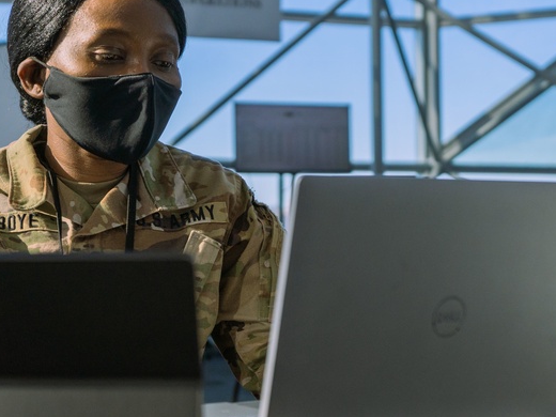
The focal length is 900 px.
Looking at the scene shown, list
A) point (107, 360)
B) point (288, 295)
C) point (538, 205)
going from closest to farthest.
point (107, 360) → point (288, 295) → point (538, 205)

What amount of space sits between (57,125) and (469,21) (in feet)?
18.3

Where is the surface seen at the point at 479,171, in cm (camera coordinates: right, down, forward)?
(147, -27, 661)

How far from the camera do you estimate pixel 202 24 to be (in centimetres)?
563

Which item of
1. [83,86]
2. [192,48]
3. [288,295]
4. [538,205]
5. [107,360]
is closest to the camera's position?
[107,360]

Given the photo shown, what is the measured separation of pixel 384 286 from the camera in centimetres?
67

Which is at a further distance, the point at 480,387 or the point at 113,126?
the point at 113,126

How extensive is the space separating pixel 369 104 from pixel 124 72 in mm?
5011

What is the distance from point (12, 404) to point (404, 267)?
0.30 meters

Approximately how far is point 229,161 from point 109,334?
5.45 metres

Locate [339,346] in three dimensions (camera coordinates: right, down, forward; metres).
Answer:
(0.04, 0.10, 0.66)

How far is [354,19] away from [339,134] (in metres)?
1.47

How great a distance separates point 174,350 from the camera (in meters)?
0.51

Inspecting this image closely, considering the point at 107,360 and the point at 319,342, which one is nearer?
the point at 107,360

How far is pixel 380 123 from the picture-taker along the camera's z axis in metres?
6.16

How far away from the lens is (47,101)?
136 centimetres

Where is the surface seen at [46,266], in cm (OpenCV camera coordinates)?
(-13, 3, 52)

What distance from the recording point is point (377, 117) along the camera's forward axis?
616cm

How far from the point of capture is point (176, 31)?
1383mm

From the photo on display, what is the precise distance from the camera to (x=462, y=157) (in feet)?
21.5

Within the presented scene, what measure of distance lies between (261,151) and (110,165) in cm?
354

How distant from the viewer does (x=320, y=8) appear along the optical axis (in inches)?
244

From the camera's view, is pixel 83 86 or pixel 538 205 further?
pixel 83 86
